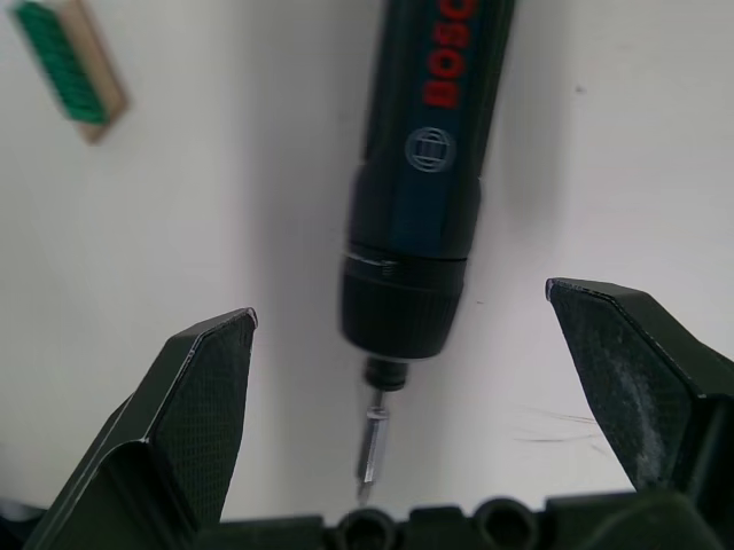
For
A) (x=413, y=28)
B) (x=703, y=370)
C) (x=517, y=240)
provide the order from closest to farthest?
(x=703, y=370)
(x=413, y=28)
(x=517, y=240)

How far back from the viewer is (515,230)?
14.5 centimetres

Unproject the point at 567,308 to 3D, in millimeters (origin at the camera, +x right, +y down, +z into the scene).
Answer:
(45, 8, 100)

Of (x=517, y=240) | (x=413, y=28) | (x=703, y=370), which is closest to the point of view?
(x=703, y=370)

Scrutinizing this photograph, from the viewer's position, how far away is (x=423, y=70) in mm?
106

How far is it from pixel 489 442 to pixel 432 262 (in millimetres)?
83

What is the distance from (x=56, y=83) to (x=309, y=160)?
0.326 ft

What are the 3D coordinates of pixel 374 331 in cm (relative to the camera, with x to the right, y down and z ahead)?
(0.2, 1.6, 12.4)

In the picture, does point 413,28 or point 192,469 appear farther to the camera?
point 413,28

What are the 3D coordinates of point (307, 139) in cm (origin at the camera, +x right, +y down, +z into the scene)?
(-2.0, -4.7, 15.7)

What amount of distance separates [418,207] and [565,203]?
0.193 ft

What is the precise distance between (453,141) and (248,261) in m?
0.10

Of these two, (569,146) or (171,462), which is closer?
(171,462)

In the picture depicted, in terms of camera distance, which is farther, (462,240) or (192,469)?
(462,240)

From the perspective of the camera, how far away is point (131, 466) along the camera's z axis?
6.1 cm

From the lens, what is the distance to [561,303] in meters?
0.10

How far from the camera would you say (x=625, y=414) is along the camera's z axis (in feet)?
0.25

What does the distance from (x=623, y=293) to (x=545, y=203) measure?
6.8 cm

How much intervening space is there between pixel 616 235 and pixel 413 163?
75 mm

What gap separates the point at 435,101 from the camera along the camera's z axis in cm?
10.7

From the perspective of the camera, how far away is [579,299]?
92 mm

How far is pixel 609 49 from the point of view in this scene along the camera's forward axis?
132 mm

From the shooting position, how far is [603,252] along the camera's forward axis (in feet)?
0.47
